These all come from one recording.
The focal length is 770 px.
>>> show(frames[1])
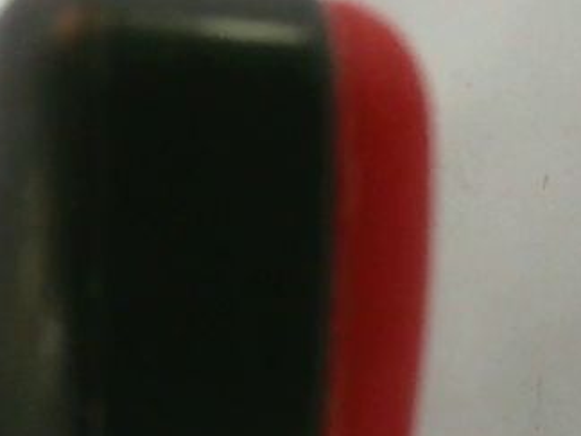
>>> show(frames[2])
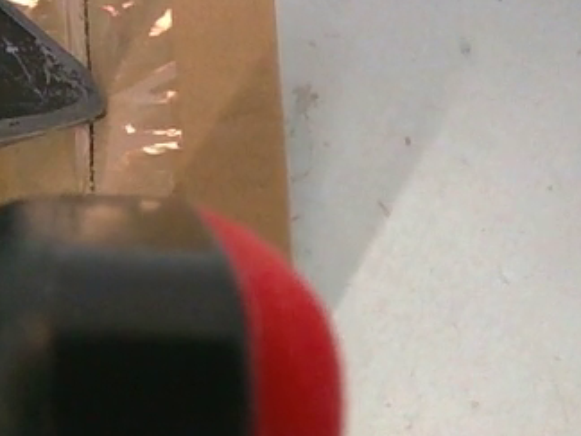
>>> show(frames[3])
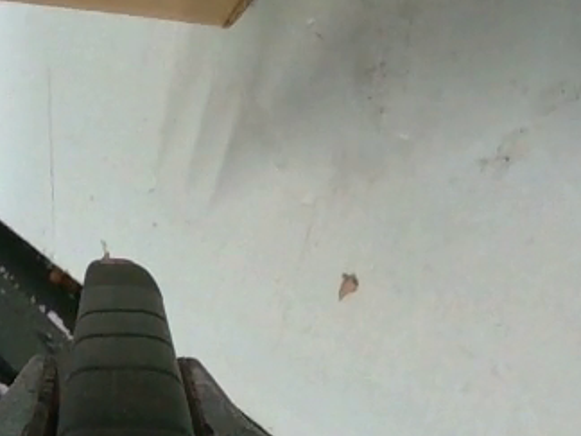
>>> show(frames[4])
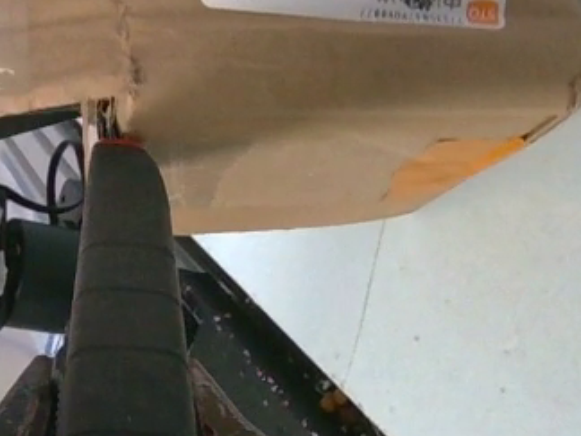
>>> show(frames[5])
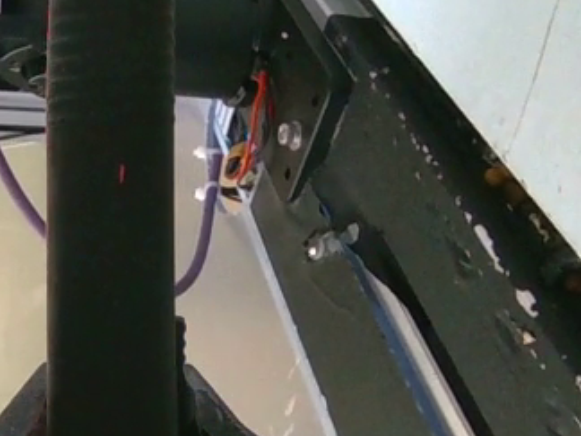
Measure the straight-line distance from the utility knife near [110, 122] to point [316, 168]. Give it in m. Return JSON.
{"answer_m": 0.268}

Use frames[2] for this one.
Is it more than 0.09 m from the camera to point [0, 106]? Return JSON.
{"answer": true}

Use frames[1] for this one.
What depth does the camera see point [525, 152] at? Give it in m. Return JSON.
{"answer_m": 0.431}

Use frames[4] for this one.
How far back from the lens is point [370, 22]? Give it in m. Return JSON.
{"answer_m": 0.193}

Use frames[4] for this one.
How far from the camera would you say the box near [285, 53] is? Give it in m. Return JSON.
{"answer_m": 0.184}

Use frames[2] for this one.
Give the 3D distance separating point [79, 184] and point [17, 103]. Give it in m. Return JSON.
{"answer_m": 0.030}

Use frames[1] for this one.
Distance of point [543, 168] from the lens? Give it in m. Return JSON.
{"answer_m": 0.425}

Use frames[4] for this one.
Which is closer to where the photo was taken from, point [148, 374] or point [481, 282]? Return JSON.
{"answer": "point [148, 374]"}

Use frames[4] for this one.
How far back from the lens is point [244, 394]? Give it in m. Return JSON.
{"answer_m": 0.336}

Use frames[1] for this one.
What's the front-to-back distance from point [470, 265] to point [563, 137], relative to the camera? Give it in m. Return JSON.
{"answer_m": 0.058}

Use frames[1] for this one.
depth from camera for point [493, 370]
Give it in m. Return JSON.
{"answer_m": 0.348}

